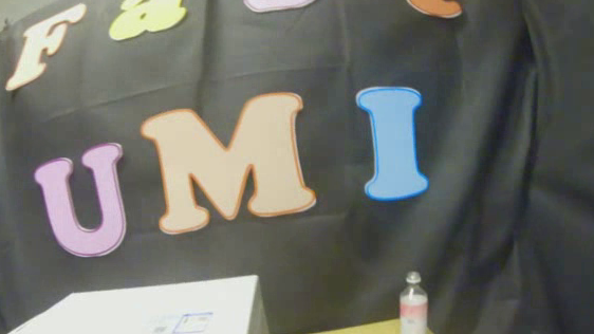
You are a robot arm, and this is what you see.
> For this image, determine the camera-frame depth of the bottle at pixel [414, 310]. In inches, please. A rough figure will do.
About 23 in.
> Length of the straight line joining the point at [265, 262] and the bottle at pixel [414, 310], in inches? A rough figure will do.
About 14 in.
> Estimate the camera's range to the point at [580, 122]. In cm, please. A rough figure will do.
About 59 cm.
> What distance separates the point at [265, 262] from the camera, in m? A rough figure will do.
About 0.74 m.
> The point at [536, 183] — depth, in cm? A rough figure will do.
About 72 cm.
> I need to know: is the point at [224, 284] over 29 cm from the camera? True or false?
True.
